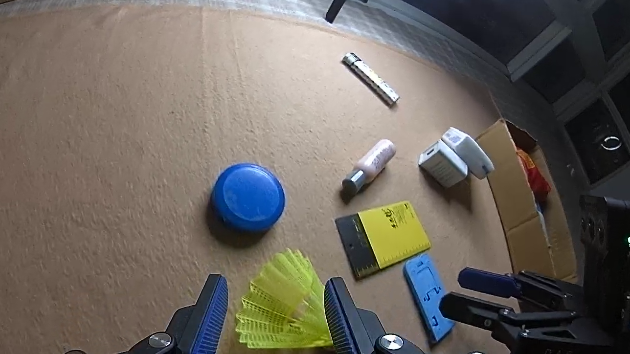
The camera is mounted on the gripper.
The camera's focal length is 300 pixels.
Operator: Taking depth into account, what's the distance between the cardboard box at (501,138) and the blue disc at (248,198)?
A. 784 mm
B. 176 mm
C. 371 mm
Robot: C. 371 mm
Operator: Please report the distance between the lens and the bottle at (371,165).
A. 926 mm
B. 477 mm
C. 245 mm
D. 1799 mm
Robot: C. 245 mm
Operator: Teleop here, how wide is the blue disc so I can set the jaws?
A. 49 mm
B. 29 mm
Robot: A. 49 mm
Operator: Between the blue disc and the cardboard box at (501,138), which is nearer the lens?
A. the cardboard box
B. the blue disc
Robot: B. the blue disc
